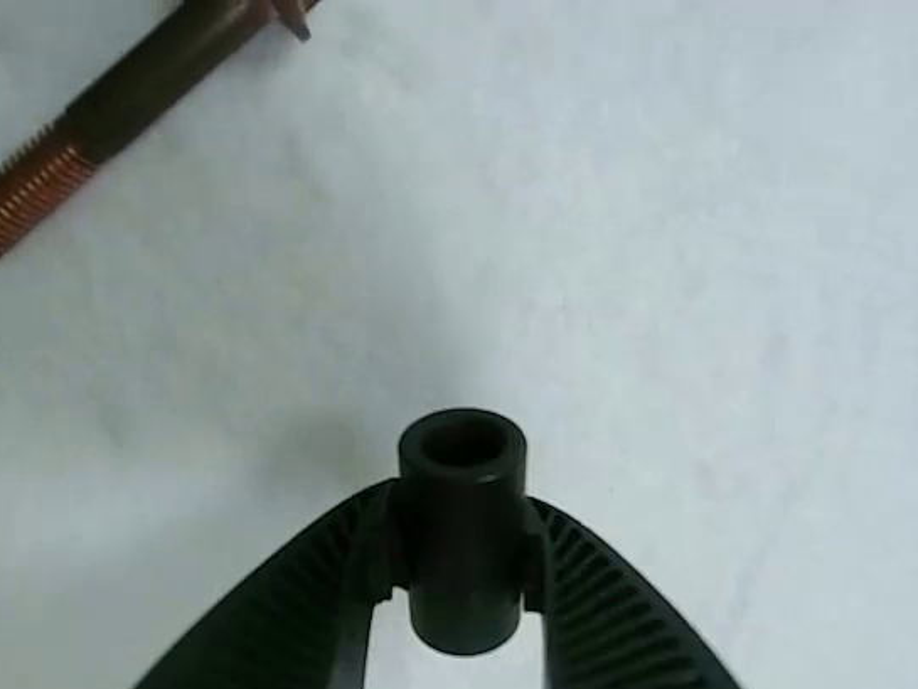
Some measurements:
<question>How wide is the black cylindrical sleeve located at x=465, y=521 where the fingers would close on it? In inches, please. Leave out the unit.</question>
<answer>0.9</answer>
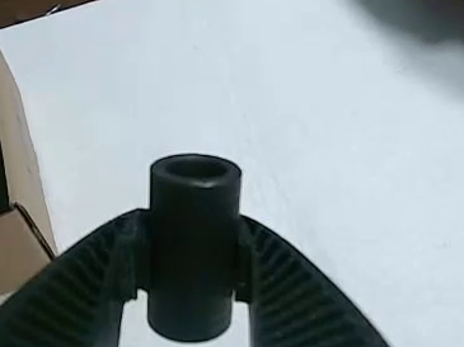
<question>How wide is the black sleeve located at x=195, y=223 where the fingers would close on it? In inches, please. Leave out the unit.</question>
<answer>0.8</answer>
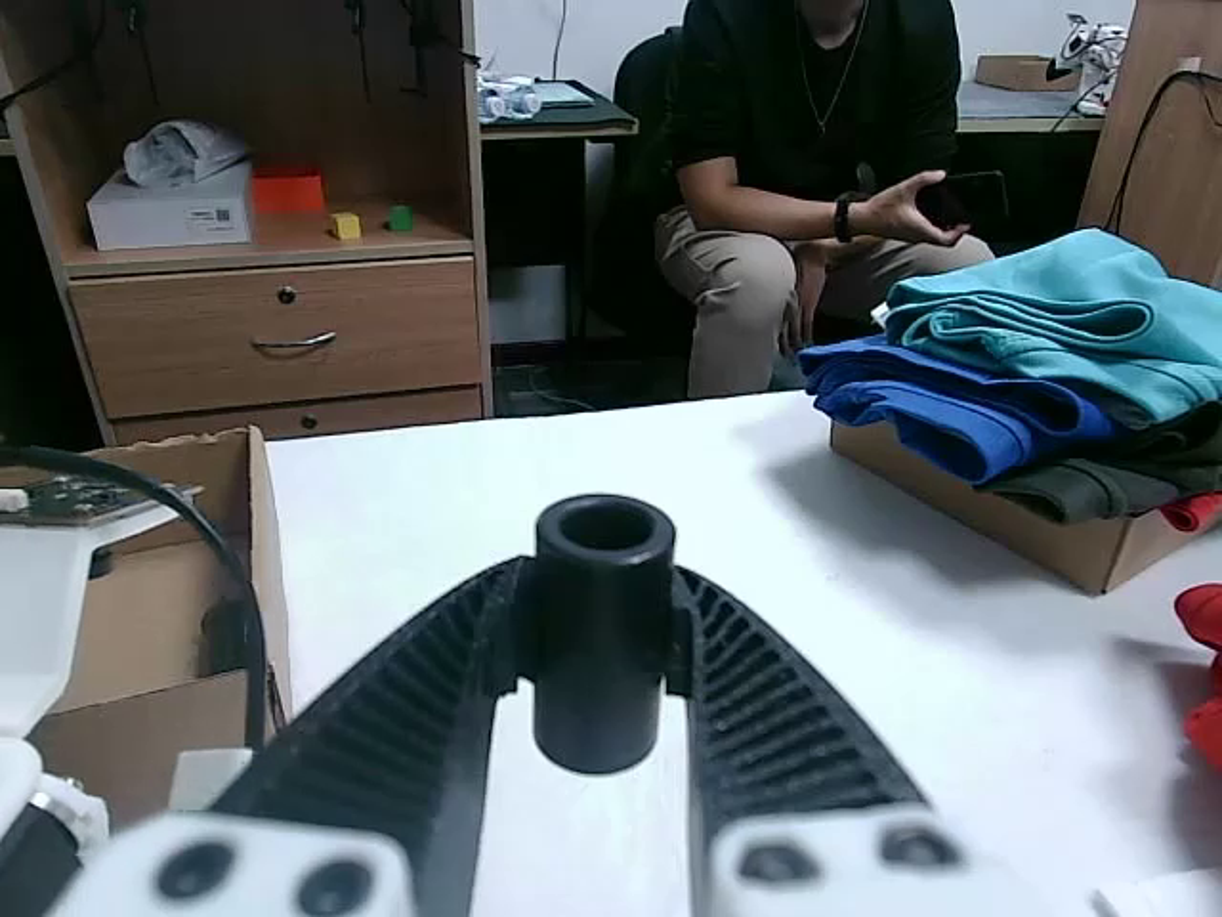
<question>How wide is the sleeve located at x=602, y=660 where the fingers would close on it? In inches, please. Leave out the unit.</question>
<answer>0.8</answer>
